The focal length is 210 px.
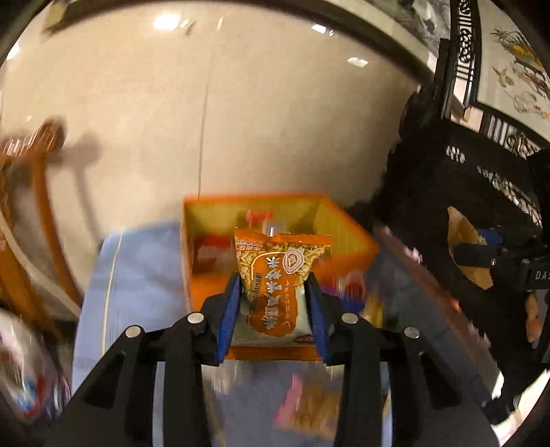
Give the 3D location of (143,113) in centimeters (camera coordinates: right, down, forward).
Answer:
(-24.8, -21.8, 30.8)

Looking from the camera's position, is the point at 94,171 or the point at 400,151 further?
the point at 400,151

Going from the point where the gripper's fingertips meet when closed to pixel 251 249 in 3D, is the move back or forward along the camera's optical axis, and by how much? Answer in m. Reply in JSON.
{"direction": "back", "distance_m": 0.024}

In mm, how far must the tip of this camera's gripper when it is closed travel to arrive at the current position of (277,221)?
372

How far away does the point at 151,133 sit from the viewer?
0.339 meters

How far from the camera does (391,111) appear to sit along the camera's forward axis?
459 mm

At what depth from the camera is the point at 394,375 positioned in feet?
0.170

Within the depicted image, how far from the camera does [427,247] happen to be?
1.478 ft

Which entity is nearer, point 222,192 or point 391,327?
point 391,327

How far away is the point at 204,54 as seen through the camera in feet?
0.916

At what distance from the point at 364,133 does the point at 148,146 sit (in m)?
0.517

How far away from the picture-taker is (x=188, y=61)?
0.277m

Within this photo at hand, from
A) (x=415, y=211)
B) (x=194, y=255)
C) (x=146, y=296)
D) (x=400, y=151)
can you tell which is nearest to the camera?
(x=146, y=296)

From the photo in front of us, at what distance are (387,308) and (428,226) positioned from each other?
0.270 meters

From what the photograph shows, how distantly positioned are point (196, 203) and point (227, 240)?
0.103 m

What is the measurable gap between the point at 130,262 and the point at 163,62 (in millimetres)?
397

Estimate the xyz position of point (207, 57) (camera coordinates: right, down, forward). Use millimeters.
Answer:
(-119, -312, 285)

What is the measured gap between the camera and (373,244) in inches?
14.41

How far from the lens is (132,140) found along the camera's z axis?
13.02 inches

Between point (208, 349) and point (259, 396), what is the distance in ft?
0.786

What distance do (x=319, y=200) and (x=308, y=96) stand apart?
255 millimetres

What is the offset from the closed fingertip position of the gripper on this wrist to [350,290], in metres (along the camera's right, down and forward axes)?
(0.130, 0.071, 0.190)

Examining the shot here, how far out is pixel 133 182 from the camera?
1.248ft

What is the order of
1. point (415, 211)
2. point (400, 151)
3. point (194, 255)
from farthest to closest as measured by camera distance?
point (415, 211), point (400, 151), point (194, 255)

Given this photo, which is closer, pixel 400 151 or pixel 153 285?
pixel 153 285

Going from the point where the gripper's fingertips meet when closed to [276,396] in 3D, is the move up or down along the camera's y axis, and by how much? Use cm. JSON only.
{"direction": "down", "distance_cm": 19.7}

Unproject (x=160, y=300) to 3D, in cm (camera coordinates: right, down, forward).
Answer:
(-19.1, 12.7, 31.1)
